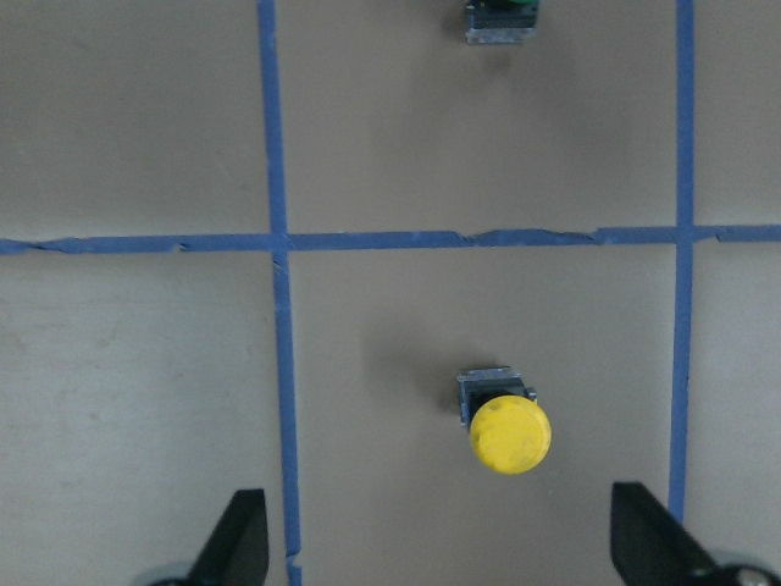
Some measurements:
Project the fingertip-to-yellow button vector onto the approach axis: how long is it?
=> 9.7 centimetres.
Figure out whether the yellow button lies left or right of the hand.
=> Right.
